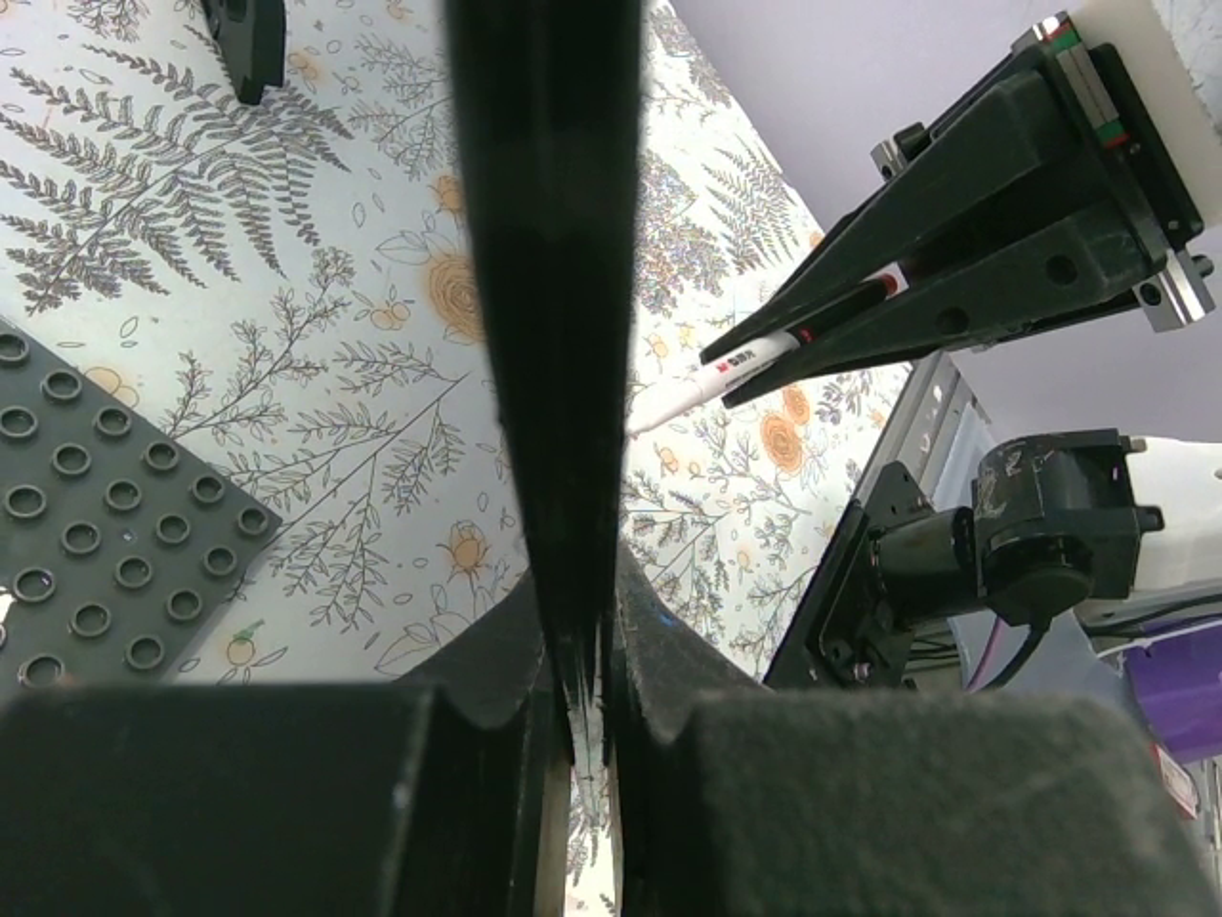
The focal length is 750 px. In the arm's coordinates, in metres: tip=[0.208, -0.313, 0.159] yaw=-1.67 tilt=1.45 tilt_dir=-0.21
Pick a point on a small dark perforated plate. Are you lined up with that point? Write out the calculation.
Small dark perforated plate: at (128, 539)
Going straight down, the gripper lands at: (323, 685)
Gap right in the image: about -0.067 m
Gap up in the image: about 0.028 m
Image right, in the arm's axes = (cos(yaw), sin(yaw)) = (cos(-1.67), sin(-1.67)) = (-0.099, -0.995)
Image up, in the arm's axes = (-sin(yaw), cos(yaw)) = (0.995, -0.099)
Move = gap right * image right + gap up * image up = -0.067 * (-0.099, -0.995) + 0.028 * (0.995, -0.099) = (0.034, 0.064) m
Goal = tip + move = (0.208, -0.313) + (0.034, 0.064) = (0.242, -0.249) m
Length of the move = sqrt(0.034^2 + 0.064^2) = 0.072 m
Lined up (within 0.02 m)? 0.072 >= 0.02, so no
